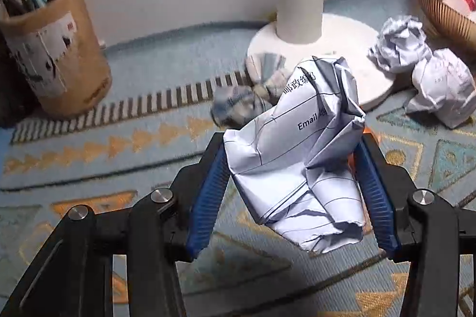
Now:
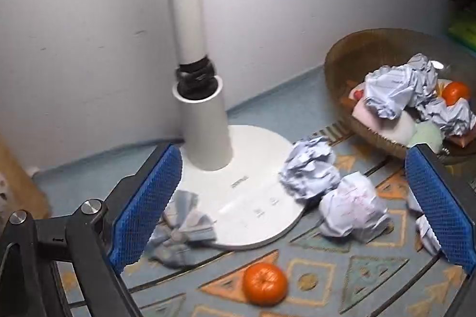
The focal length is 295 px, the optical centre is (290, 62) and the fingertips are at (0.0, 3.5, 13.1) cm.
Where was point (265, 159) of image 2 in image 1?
[353, 42]
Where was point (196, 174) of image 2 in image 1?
[282, 45]
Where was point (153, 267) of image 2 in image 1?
[225, 130]
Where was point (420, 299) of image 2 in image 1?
out of view
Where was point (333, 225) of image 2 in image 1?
[425, 93]
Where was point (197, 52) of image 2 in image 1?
out of view
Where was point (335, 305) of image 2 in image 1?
[425, 185]
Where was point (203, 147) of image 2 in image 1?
[297, 13]
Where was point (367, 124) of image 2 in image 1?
[458, 10]
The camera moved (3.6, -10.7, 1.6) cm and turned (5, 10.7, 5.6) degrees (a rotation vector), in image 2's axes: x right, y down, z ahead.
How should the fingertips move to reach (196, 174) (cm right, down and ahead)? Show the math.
In image 1: (282, 45)
Lens distortion: too large to triangulate
Estimated depth ≈ 29.1 cm
Right of the camera ≈ -10.2 cm
Down from the camera ≈ 12.1 cm
From the fingertips = (right, down, depth) - fingertips = (-10.2, 12.1, 29.1) - (0.0, 3.5, 13.1) = (-10.2, 8.6, 16.0) cm
Between the fingers? no
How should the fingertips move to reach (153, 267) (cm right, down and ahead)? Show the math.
In image 1: (225, 130)
Lens distortion: too large to triangulate
Estimated depth ≈ 20.7 cm
Right of the camera ≈ -13.0 cm
Down from the camera ≈ 19.5 cm
From the fingertips = (right, down, depth) - fingertips = (-13.0, 19.5, 20.7) - (0.0, 3.5, 13.1) = (-13.0, 16.0, 7.6) cm
Between the fingers? no
